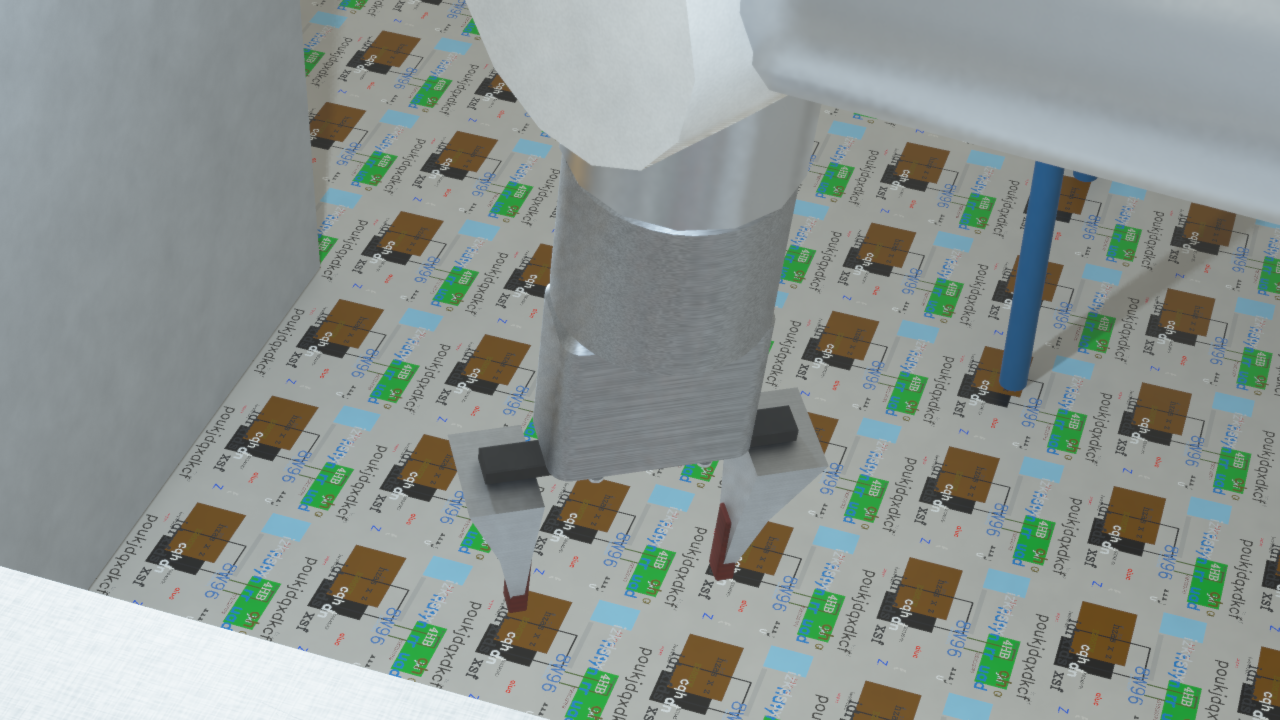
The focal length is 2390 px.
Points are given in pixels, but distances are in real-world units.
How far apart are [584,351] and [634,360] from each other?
0.019m

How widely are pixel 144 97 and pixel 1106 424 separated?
3.234 ft

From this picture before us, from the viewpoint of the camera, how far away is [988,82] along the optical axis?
0.491 m

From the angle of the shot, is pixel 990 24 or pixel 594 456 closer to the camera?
pixel 990 24

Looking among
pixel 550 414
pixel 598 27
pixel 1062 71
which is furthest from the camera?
pixel 550 414

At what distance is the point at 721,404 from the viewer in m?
0.700

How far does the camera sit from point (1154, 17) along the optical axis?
17.97 inches

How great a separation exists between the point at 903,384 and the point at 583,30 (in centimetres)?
186.1

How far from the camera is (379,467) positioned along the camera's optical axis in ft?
7.498

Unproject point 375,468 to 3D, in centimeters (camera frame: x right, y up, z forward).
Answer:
(-25.3, -10.4, 228.4)

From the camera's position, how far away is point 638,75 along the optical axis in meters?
0.552

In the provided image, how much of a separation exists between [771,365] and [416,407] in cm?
36.1

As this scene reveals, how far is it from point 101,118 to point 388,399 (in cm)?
50.1

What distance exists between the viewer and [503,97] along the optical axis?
2.766 meters

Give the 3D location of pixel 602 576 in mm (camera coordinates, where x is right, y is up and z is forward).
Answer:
(-34, -198, 2183)

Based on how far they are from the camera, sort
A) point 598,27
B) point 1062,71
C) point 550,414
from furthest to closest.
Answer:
1. point 550,414
2. point 598,27
3. point 1062,71

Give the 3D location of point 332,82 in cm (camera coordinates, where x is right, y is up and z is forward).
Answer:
(-35.8, 32.3, 278.0)

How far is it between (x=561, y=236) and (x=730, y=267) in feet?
0.164

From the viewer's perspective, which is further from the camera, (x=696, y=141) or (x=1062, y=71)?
(x=696, y=141)

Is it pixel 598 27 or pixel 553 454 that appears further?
pixel 553 454

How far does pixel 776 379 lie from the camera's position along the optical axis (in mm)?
2399

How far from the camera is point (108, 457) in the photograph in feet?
6.973

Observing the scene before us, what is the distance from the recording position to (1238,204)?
1.536 ft
